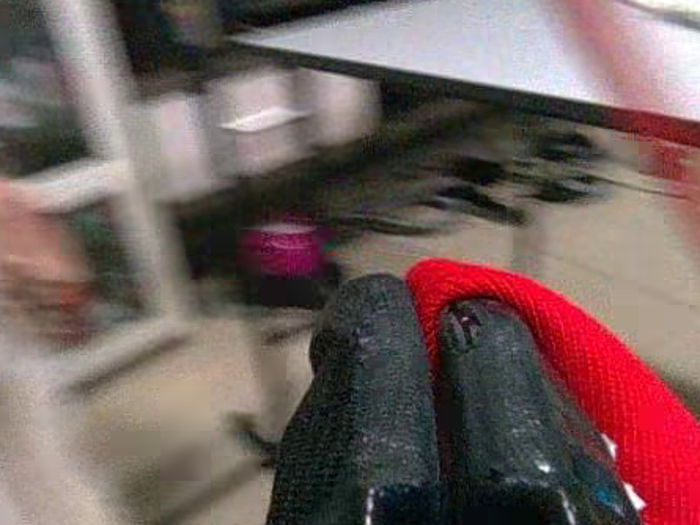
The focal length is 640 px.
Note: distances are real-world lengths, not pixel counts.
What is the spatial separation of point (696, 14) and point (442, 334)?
2.749 ft

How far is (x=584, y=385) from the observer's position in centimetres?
8.5

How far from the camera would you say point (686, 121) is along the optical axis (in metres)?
0.48

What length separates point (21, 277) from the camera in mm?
558

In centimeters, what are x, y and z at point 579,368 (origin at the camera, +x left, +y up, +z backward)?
(-3.1, -1.4, -8.6)

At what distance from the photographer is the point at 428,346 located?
81mm

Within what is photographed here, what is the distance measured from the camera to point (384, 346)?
72 millimetres

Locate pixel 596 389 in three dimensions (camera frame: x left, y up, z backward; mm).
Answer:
(-33, -17, -85)

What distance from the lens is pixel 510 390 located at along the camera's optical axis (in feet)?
0.22

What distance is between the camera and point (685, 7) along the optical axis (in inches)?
30.66

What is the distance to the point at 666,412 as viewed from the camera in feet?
0.29

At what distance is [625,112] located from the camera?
1.721ft

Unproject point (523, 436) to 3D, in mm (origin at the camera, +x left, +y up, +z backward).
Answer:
(-17, -17, -62)
